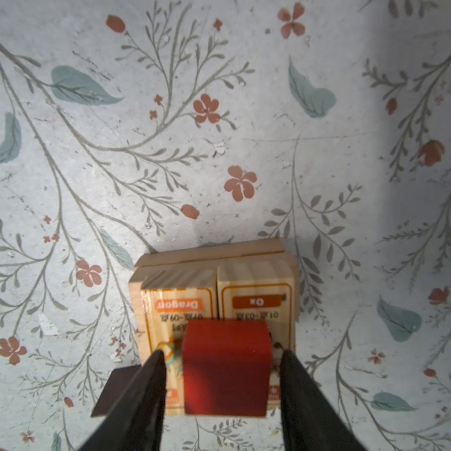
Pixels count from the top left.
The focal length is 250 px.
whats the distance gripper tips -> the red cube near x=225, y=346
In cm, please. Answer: That's about 1.4 cm.
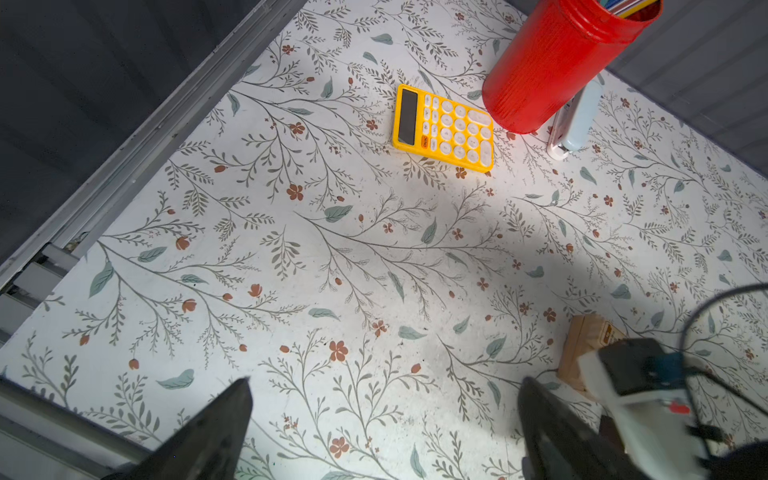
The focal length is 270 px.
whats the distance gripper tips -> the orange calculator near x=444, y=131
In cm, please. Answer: That's about 31.7 cm.
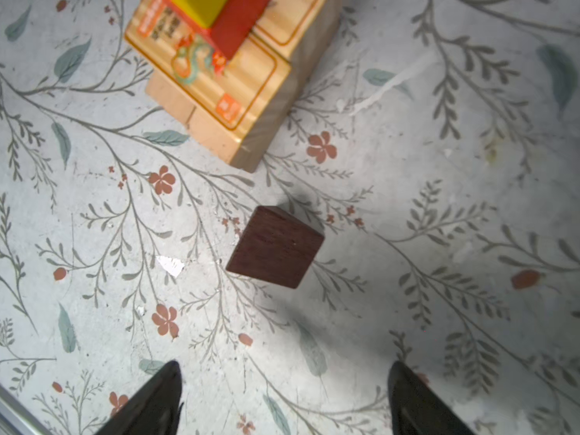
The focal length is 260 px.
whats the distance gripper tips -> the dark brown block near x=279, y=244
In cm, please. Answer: That's about 4.8 cm.
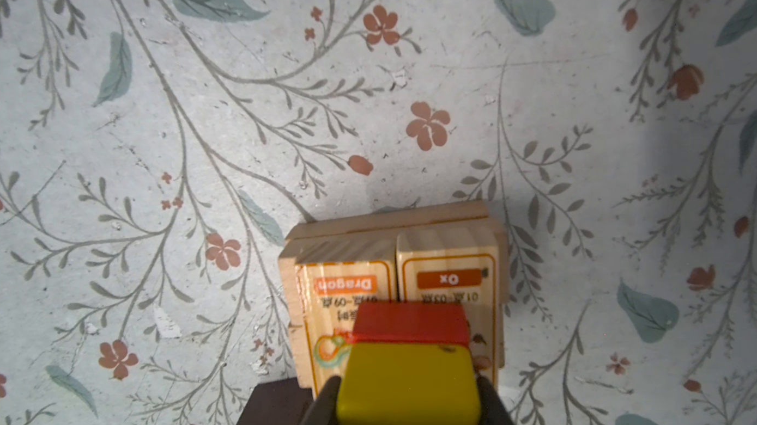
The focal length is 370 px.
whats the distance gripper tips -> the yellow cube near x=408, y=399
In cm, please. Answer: That's about 2.0 cm.
